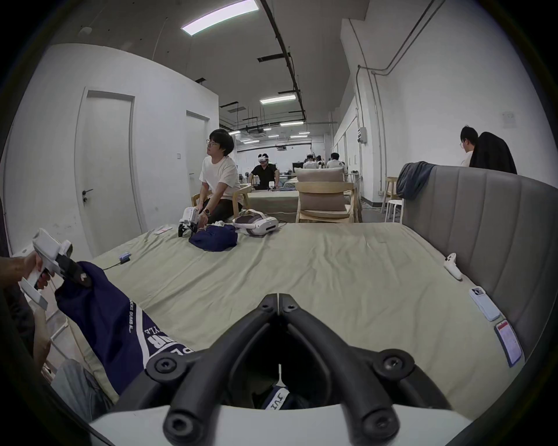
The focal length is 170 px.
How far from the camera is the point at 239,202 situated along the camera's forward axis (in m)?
1.569

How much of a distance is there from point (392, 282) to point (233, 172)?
1.389 metres

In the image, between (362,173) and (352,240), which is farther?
(362,173)

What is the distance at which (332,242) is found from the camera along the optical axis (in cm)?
73.8

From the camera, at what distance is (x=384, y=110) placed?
8.332 ft

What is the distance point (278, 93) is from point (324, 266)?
9245mm

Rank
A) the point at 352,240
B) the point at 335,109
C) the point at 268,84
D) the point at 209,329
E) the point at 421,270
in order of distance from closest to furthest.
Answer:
the point at 209,329 < the point at 421,270 < the point at 352,240 < the point at 268,84 < the point at 335,109

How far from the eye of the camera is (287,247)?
0.726m

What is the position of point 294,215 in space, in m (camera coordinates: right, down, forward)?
(0.200, -0.111, 2.146)

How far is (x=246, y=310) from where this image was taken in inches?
14.93

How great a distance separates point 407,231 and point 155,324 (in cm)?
117.3

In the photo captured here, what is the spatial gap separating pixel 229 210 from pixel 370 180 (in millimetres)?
3295

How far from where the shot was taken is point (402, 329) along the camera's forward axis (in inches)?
9.98

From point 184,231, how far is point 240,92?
8.421 meters

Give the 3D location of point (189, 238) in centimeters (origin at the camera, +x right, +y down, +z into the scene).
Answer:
(-52.2, 8.8, 87.6)

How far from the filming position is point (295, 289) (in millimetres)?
453

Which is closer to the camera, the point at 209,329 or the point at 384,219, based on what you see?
the point at 209,329

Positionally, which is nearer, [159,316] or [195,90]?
[159,316]

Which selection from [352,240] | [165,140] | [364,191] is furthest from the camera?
[364,191]

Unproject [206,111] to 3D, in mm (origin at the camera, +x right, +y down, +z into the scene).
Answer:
(-1637, -2512, 2927)

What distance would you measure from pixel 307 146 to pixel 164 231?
7.168 metres

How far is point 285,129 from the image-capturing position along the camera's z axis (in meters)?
7.120

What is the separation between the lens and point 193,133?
275.6cm
